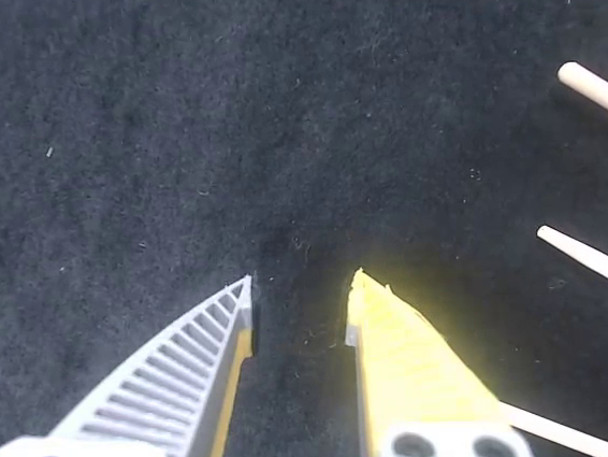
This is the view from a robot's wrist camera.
Are the camera and the spot at x=147, y=433 separated by more than 4.1 cm?
1. No
2. Yes
=> 2
Depth estimate for the spot at x=291, y=232, please.
1. 7.0 cm
2. 15.3 cm
=> 2
Now find how far the spot at x=291, y=232 is from the spot at x=5, y=23.
1. 17.2 cm
2. 10.9 cm
=> 2
What's the as-the-crow-flies distance from the spot at x=147, y=433 to the spot at x=284, y=212?
1. 15.9 cm
2. 29.6 cm
3. 8.5 cm
4. 4.6 cm
=> 3
How far does the camera sit from the spot at x=221, y=196?
1. 15.3 cm
2. 10.1 cm
=> 1
Guess how far the spot at x=284, y=212 is from the lens.
1. 15.3 cm
2. 40.9 cm
3. 9.4 cm
4. 25.0 cm
=> 1
i need the depth for the spot at x=5, y=23
1. 15.0 cm
2. 5.3 cm
3. 10.6 cm
4. 7.5 cm
=> 1
What's the z-distance of the spot at x=531, y=180 from the camera?
1. 15.2 cm
2. 10.1 cm
3. 4.5 cm
4. 6.7 cm
=> 1
